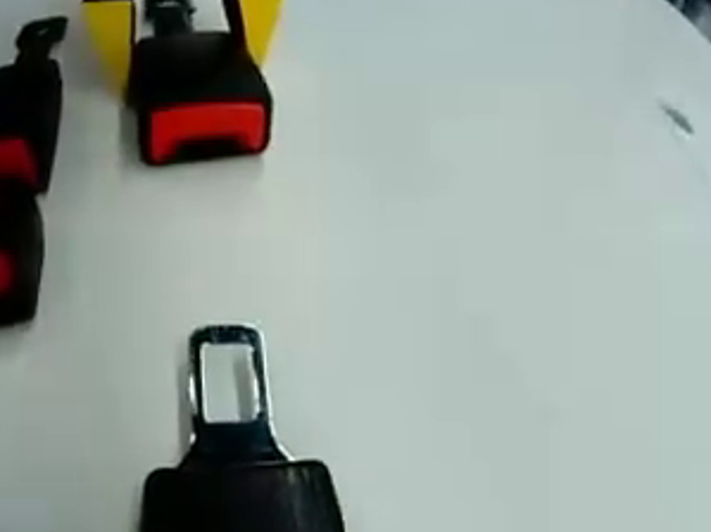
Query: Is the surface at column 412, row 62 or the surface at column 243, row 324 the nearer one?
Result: the surface at column 243, row 324
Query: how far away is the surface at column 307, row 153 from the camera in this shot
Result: 214 millimeters
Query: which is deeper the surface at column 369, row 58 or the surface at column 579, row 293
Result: the surface at column 369, row 58
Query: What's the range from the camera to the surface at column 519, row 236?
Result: 222 millimeters
